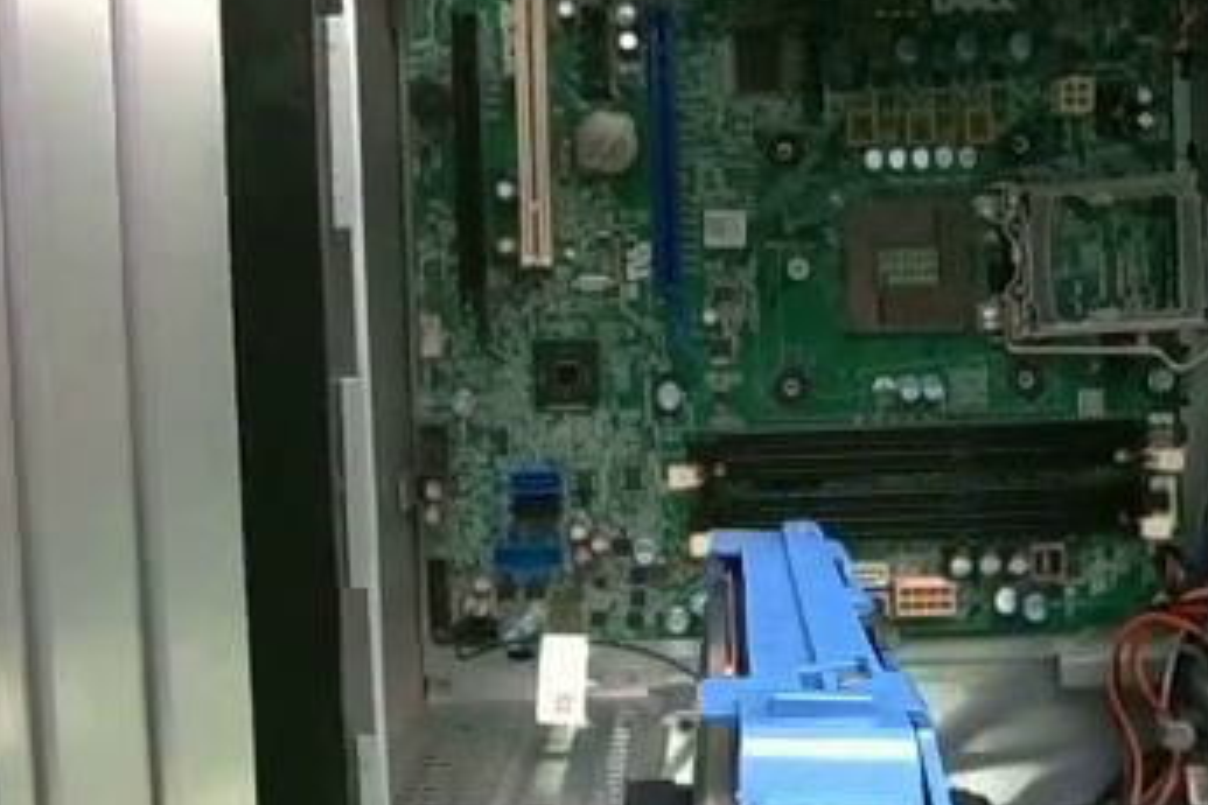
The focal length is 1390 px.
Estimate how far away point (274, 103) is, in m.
0.285
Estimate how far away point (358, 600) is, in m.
0.293
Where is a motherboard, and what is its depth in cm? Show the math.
Position in the image: (824, 236)
Endpoints: (413, 265), (1204, 256)
Size in pixels = √((1204 - 413)² + (265 - 256)²) = 791 px
Physical size ≈ 24.4 cm
Distance = focal length · physical size / size in pixels = 1390 · 24.4 / 791 = 42.9 cm
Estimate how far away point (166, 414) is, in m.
0.462
